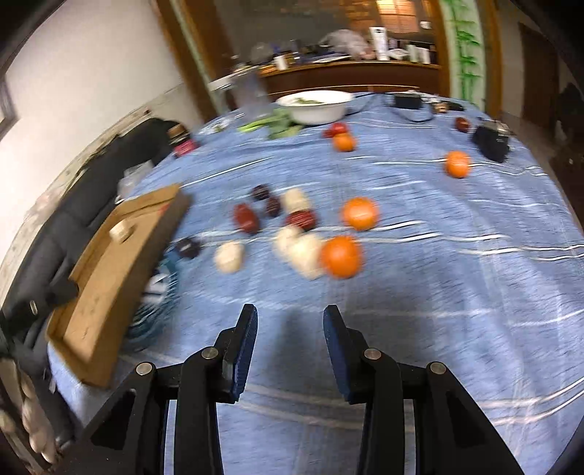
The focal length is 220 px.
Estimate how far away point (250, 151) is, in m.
0.367
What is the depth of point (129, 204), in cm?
36.4
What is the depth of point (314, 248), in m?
0.175
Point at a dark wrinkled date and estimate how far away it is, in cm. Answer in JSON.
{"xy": [305, 220], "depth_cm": 21.8}
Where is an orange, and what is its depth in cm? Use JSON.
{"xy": [341, 254], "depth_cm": 16.6}
